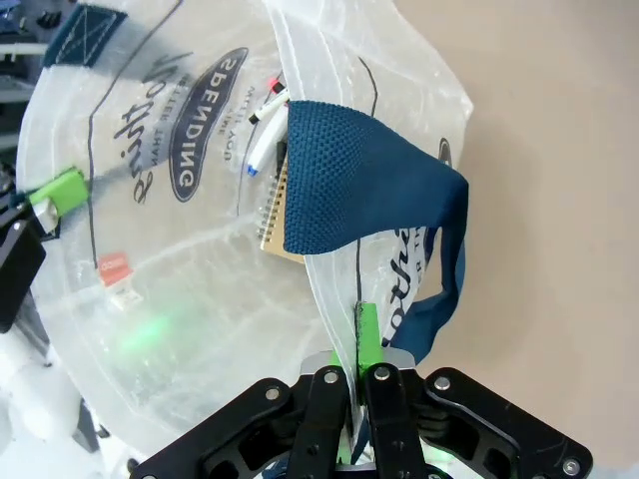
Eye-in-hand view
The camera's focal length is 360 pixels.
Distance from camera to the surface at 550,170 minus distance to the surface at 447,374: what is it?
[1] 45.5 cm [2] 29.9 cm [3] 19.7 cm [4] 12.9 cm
[3]
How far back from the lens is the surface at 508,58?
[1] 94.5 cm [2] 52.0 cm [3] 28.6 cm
[3]
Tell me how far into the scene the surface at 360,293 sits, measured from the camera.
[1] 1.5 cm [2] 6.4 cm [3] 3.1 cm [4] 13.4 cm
[4]
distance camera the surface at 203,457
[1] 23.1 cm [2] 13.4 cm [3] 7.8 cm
[3]
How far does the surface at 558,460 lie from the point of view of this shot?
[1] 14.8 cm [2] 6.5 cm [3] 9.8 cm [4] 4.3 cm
[2]
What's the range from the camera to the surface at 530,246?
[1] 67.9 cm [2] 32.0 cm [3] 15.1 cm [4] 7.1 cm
[2]
